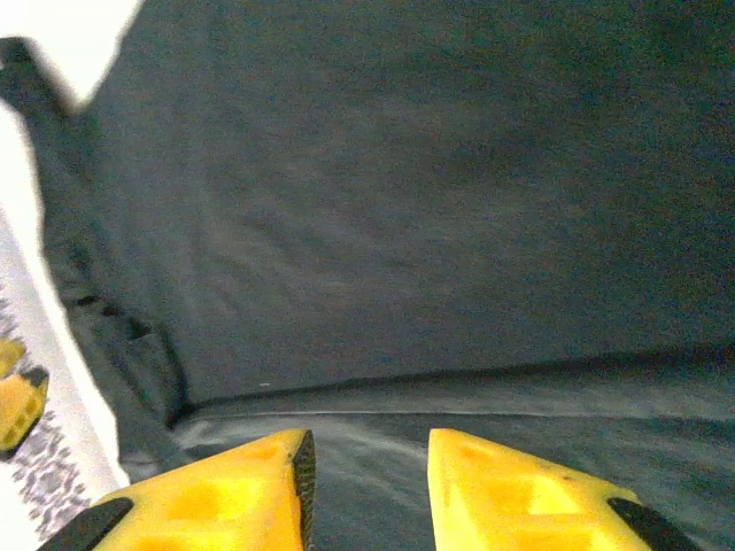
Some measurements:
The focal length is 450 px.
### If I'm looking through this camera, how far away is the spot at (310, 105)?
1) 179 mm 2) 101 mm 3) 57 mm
1) 179 mm

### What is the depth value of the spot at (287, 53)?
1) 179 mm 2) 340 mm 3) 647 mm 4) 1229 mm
1) 179 mm

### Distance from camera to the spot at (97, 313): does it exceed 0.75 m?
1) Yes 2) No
2) No

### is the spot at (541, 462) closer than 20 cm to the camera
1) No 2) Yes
2) Yes

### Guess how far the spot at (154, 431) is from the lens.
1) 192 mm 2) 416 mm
2) 416 mm

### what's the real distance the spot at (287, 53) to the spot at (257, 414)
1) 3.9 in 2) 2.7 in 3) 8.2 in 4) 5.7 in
3) 8.2 in

